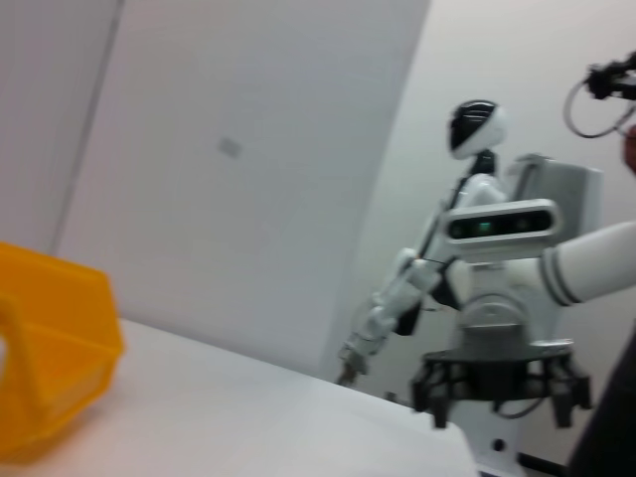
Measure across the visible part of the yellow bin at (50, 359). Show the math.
True span ≈ 14.7 cm
Edge pixels: (62, 260), (62, 439)
Span in the image = 439 - 260 = 179 px
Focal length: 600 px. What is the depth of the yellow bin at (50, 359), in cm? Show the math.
Depth = focal length * true span / span in the image = 600 * 14.7 / 179 = 49.3 cm
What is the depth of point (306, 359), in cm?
82.2
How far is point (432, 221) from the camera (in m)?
2.171
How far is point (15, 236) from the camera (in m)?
0.746
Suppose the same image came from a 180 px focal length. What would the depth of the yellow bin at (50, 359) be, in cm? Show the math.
Depth = focal length * true span / span in the image = 180 * 14.7 / 179 = 14.8 cm
